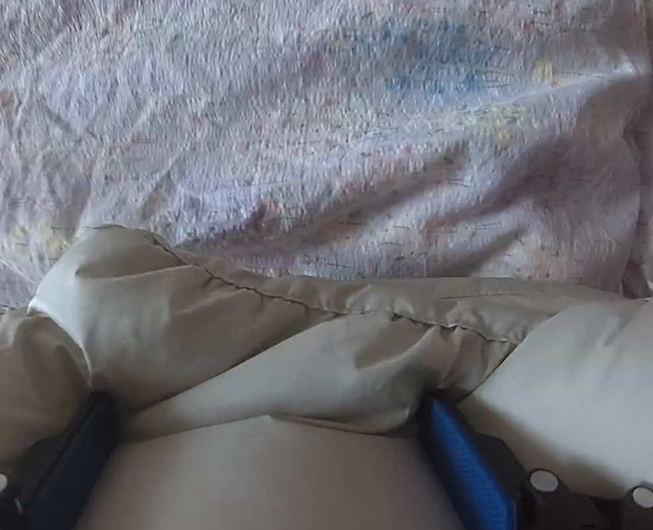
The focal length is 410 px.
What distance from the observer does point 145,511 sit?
0.234ft

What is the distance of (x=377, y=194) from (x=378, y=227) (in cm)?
1.4

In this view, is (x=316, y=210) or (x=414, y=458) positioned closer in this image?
(x=414, y=458)

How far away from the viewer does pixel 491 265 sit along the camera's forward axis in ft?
0.56

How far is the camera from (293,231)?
0.17 metres

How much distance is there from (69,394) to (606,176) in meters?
0.25

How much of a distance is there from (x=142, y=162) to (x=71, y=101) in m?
0.06

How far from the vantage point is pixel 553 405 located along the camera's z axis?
0.313ft

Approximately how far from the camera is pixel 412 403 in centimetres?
11.0

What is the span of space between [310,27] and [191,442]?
0.551ft

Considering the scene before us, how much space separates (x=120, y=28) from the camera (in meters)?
0.17

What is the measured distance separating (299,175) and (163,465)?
0.12 meters

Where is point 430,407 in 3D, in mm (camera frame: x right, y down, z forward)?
(30, 39, 107)

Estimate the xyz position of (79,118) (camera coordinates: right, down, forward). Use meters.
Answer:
(-0.125, -0.080, 0.176)

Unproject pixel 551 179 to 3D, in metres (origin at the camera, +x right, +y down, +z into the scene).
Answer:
(0.104, -0.040, 0.165)

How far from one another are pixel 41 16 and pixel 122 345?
21.2cm

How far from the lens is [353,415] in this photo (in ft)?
0.34

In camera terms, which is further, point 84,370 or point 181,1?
point 181,1

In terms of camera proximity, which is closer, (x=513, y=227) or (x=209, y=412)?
(x=209, y=412)

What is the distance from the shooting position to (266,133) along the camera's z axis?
17.4cm

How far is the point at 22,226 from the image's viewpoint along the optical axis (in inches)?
6.67
